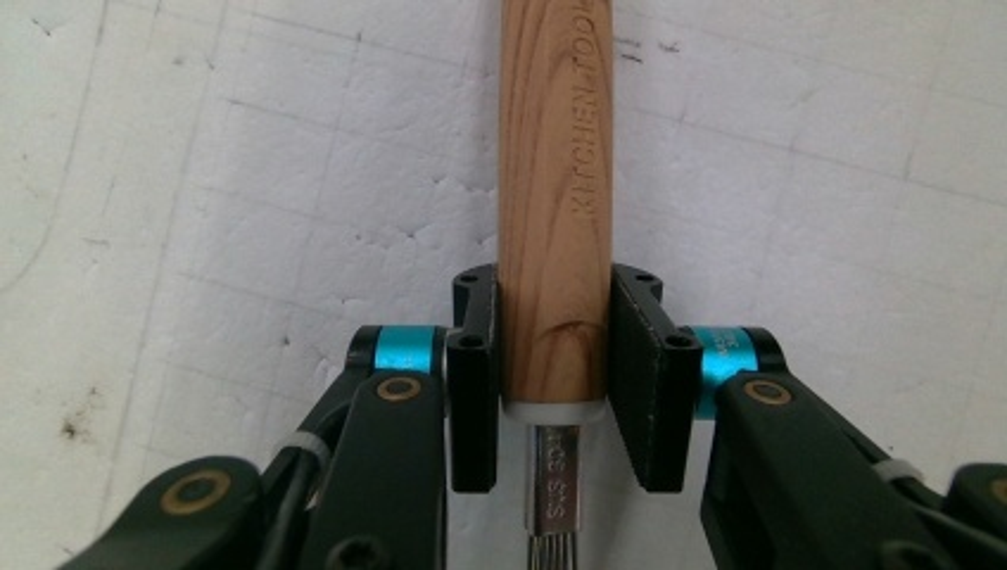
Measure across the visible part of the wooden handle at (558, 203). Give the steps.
True span ≈ 1.8 cm
Edge pixels: (499, 203), (611, 203)
Span in the image = 611 − 499 = 112 px
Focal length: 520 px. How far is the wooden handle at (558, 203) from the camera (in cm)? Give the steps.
Distance = focal length × true span ÷ span in the image = 520 × 1.8 ÷ 112 = 8.4 cm
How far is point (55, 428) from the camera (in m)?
0.114
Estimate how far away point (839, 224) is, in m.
0.107
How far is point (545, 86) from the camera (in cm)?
8.0
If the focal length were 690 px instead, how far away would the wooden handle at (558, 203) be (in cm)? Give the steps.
Distance = focal length × true span ÷ span in the image = 690 × 1.8 ÷ 112 = 11.1 cm
